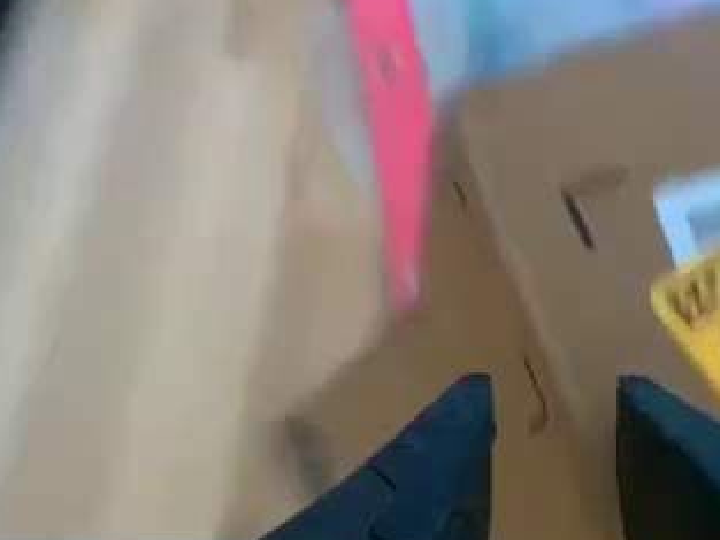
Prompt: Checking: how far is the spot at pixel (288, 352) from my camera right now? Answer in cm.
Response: 30.7

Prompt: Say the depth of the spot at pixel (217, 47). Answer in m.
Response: 0.371

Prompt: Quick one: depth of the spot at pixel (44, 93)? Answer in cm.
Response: 36.4

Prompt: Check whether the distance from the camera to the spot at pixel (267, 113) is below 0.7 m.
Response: Yes.

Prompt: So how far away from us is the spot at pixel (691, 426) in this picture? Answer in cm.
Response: 8.1

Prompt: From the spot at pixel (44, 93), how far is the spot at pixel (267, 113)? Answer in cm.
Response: 10.1

